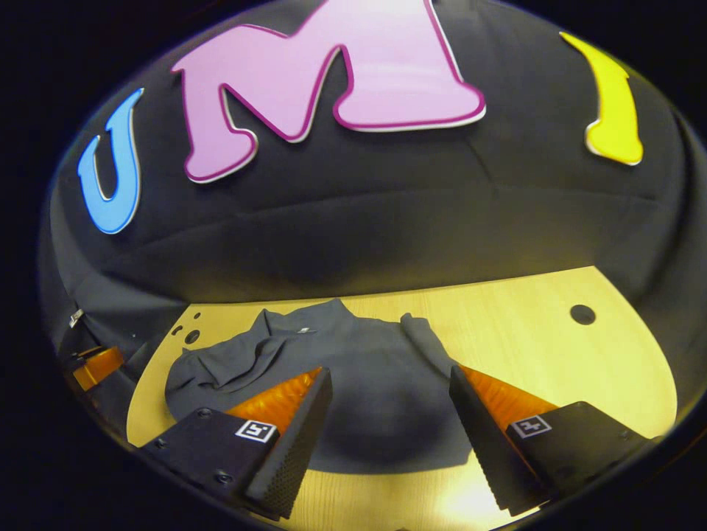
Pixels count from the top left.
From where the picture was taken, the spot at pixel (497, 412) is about 72 mm away.
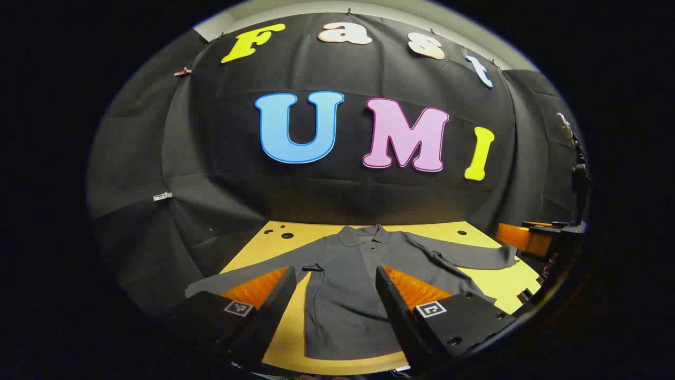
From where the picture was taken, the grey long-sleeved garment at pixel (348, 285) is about 373 mm away.
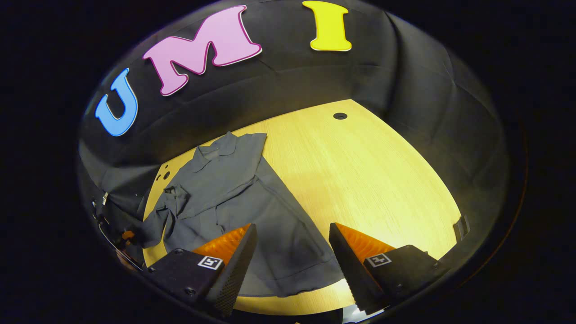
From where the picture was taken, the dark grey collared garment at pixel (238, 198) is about 360 mm away.
